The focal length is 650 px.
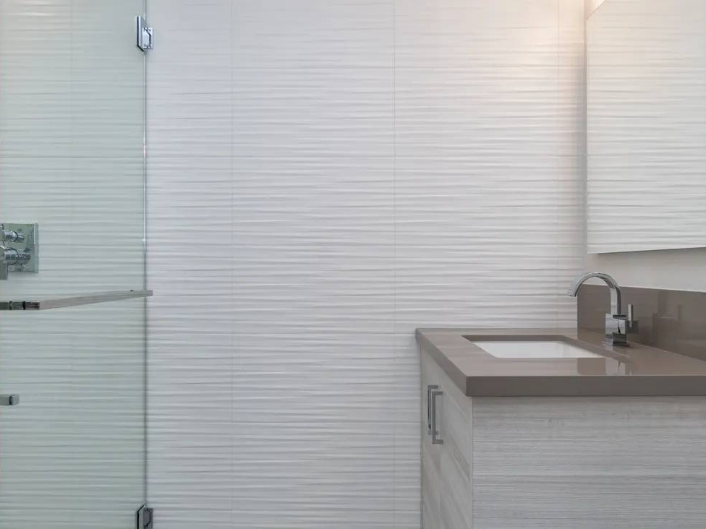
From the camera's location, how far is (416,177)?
2.29m

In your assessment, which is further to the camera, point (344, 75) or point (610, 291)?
point (344, 75)

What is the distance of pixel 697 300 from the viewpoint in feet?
4.98

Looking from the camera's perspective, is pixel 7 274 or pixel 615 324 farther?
pixel 615 324

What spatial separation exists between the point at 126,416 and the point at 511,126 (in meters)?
1.63

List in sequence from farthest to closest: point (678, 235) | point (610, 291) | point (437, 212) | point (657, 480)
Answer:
1. point (437, 212)
2. point (610, 291)
3. point (678, 235)
4. point (657, 480)

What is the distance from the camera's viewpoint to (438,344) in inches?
70.3

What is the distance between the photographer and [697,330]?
1509 mm

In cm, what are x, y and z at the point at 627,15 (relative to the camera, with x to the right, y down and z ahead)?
(82, -74, 192)

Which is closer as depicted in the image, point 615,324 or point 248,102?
point 615,324

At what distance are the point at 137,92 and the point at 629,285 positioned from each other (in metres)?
1.72

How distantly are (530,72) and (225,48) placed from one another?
1.08m

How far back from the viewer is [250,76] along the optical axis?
2301mm

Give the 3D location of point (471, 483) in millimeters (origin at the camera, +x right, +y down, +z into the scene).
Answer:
(235, 433, 1281)

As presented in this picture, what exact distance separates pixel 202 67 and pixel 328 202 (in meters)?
0.66

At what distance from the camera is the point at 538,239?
7.51ft

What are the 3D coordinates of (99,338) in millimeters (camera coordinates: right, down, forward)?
(-747, 219, 1931)

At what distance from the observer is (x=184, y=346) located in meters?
2.31

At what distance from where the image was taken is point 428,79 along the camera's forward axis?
7.49ft

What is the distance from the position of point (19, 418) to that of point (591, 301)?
1.70 meters

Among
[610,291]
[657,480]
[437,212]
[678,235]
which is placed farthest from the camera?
[437,212]

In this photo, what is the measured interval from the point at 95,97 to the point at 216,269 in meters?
0.70

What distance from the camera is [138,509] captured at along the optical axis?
2.25 m
